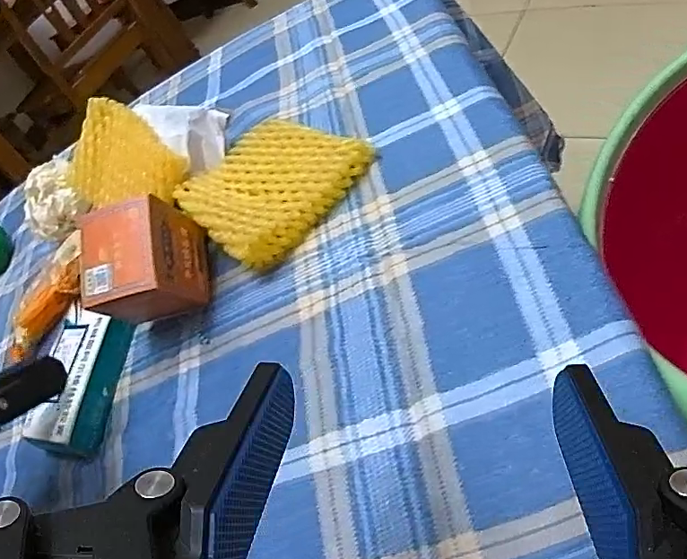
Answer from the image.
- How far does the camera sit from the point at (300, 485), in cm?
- The camera is 18.6 cm from the point at (300, 485).
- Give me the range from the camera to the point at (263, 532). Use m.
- Roughly 0.183 m from the viewpoint.
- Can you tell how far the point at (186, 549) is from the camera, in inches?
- 2.8 in or so.
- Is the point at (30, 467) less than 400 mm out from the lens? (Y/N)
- Y
